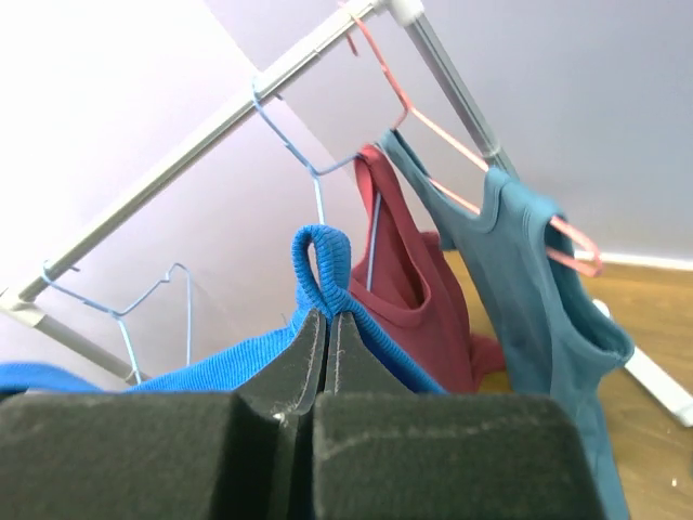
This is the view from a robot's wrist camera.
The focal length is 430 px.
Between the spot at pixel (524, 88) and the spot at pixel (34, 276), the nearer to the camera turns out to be the spot at pixel (34, 276).
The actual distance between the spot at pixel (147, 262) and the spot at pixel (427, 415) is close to 79.6 centimetres.
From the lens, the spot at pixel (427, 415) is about 3.3 centimetres away.
